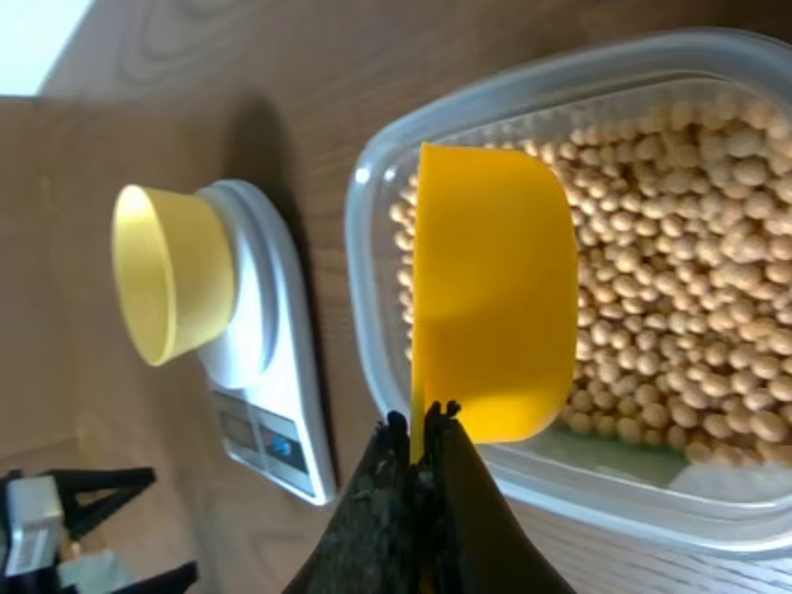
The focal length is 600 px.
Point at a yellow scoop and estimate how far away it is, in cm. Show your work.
Pixel: (494, 232)
Edge pixels: (492, 440), (498, 151)
Size in the image = sqrt((498 - 492)^2 + (440 - 151)^2) = 289 px
True size ≈ 5.7 cm
Depth = focal length * true size / size in the image = 600 * 5.7 / 289 = 11.8 cm
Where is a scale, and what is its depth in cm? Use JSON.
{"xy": [260, 361], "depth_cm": 39.3}
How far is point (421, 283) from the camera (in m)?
0.11
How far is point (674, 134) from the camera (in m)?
0.16
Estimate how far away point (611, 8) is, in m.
0.21
